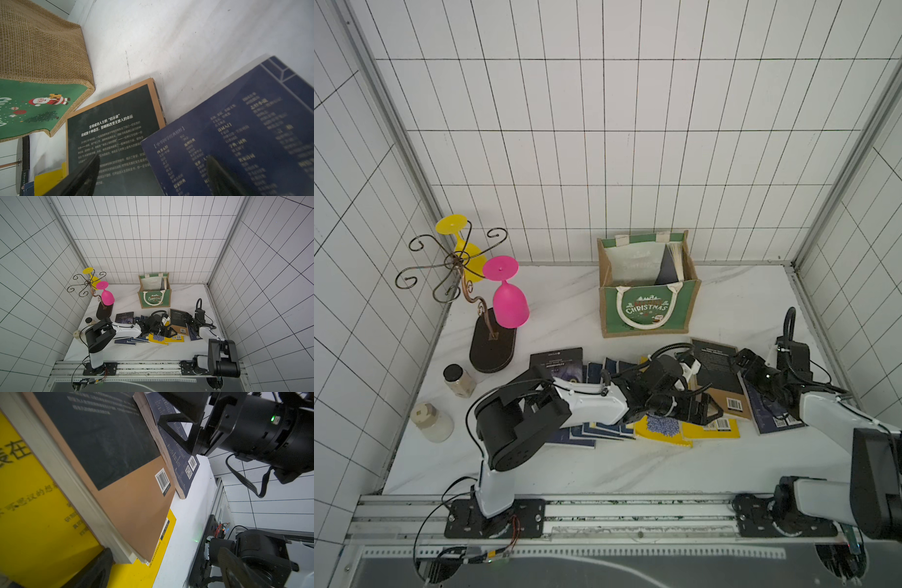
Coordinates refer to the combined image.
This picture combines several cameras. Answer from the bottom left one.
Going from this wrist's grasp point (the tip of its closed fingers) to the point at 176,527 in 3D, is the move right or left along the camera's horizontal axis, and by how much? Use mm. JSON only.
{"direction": "right", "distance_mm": 28}

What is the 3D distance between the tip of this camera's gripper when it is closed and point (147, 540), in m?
0.021

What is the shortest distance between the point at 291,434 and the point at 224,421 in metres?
0.074

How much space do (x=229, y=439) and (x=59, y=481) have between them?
16.3 centimetres

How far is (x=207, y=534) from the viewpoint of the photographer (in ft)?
0.995

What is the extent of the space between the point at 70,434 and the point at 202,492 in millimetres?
320

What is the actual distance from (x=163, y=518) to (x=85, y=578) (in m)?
0.089

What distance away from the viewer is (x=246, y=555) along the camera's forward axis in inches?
8.22

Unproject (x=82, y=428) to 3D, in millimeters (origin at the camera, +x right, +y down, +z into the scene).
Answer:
(-59, -43, 82)

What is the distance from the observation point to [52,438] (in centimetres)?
6.9

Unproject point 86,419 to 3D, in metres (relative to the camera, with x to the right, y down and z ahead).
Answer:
(-0.059, -0.051, 0.085)

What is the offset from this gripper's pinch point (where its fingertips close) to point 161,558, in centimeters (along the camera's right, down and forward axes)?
(-0.2, 3.5, 5.4)

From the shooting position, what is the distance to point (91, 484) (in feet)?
0.257

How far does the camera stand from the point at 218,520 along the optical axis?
1.307ft

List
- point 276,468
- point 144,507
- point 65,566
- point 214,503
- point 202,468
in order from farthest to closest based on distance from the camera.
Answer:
point 214,503, point 202,468, point 276,468, point 144,507, point 65,566

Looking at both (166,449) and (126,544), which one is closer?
(126,544)

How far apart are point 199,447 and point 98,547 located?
0.159 m

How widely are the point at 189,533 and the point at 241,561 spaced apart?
0.182 m

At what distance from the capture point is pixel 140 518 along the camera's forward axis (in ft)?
0.358

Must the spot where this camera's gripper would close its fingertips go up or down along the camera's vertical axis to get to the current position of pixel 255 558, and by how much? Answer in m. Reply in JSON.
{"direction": "down", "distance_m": 0.066}

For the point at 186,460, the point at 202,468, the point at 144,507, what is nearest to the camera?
the point at 144,507

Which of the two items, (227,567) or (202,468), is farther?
(202,468)

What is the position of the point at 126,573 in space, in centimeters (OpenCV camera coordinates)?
(-3.4, 7.5, 10.6)

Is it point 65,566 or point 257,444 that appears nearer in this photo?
point 65,566

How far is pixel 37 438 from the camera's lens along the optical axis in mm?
68

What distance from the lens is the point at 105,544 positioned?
0.302 ft

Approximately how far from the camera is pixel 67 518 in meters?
0.079
